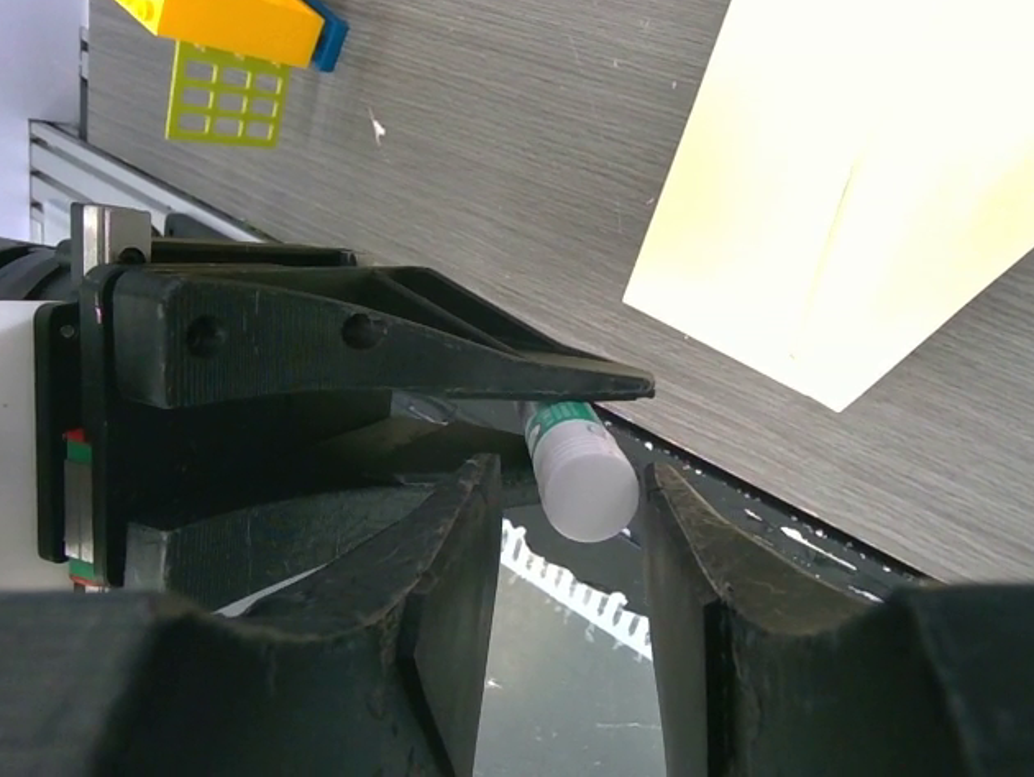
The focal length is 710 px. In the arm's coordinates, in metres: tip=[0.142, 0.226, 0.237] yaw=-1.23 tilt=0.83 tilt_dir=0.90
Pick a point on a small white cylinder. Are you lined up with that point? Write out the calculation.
Small white cylinder: pixel (588, 480)
Spot straight below the gripper: (568, 477)
Gap right in the picture ≈ 0.006 m
Gap up in the picture ≈ 0.002 m
Picture right, in the arm's axes = (cos(yaw), sin(yaw)) = (cos(-1.23), sin(-1.23)) = (0.334, -0.942)
Picture up, in the arm's axes = (-sin(yaw), cos(yaw)) = (0.942, 0.334)
Move = gap right * picture right + gap up * picture up = 0.006 * (0.334, -0.942) + 0.002 * (0.942, 0.334) = (0.004, -0.005) m
Goal = tip + move = (0.142, 0.226) + (0.004, -0.005) = (0.146, 0.221) m
Length of the move = sqrt(0.004^2 + (-0.005)^2) = 0.006 m
Lined up (within 0.02 m)? 0.006 < 0.02, so yes
